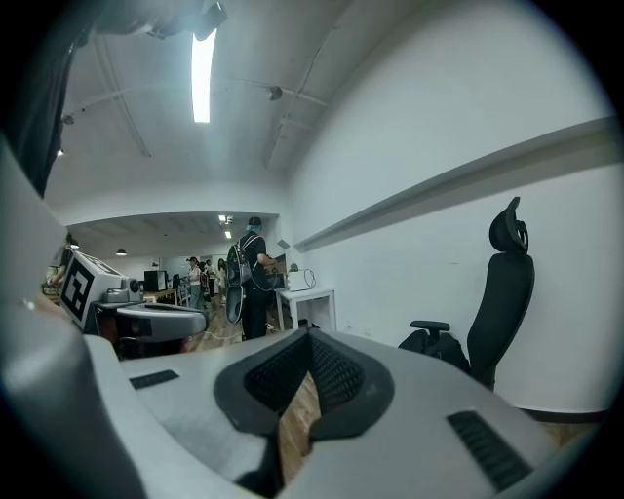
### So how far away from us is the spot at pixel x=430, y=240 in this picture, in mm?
782

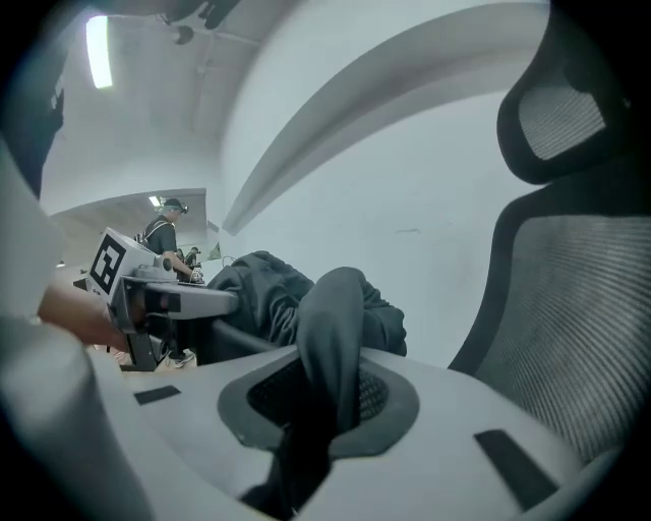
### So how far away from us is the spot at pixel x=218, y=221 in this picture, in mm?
1808

